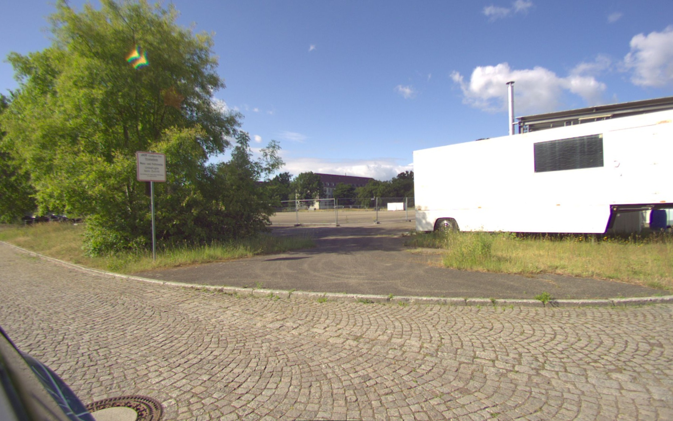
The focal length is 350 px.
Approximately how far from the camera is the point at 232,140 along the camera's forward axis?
13133mm

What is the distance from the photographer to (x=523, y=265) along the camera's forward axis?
746cm

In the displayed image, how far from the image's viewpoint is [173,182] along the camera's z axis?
36.5ft

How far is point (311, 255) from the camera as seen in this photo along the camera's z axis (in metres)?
11.1

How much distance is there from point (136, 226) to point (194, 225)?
2050 mm

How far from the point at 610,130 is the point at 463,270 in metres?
6.80

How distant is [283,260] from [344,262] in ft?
6.03

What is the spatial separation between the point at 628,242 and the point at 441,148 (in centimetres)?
656

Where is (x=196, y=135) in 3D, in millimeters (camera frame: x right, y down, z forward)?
(-4018, -2140, 10389)

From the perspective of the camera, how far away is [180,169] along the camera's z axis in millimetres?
11278

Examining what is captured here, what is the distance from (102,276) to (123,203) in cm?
418

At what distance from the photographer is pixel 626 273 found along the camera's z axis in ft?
21.6

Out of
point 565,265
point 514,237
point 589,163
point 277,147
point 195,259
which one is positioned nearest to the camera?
point 565,265

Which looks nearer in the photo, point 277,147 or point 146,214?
point 146,214

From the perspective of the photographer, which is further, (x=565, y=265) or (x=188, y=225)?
(x=188, y=225)

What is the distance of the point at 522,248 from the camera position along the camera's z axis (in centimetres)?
1011

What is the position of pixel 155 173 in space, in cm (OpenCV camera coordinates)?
(-474, -95, 940)

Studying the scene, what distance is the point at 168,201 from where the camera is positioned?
424 inches

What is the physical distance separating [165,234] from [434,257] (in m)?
8.50

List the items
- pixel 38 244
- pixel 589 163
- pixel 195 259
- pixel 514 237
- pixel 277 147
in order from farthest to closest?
pixel 38 244
pixel 277 147
pixel 514 237
pixel 589 163
pixel 195 259

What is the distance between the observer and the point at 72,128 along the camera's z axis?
36.1 ft

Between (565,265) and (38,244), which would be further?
(38,244)

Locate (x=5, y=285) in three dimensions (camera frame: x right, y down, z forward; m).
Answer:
(-7.19, 1.64, 7.71)
